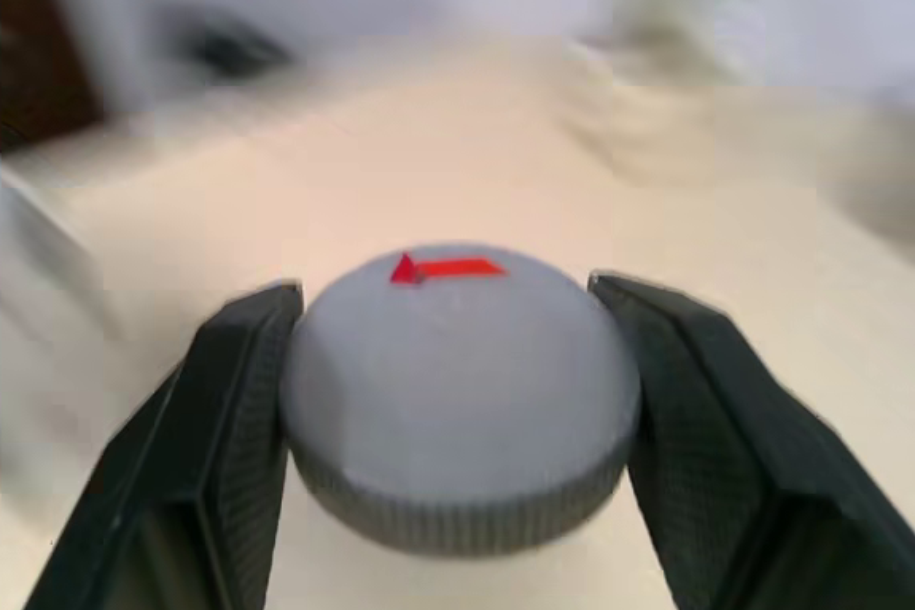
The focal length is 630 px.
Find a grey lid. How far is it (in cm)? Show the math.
Position in the image: (459, 392)
Edge pixels: (280, 400), (638, 400)
Apparent span = 638 - 280 = 358 px
Real span ≈ 4.5 cm
Depth = focal length * real span / apparent span = 630 * 4.5 / 358 = 7.9 cm
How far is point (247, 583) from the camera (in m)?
0.067
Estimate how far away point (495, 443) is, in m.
0.072
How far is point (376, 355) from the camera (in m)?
0.084
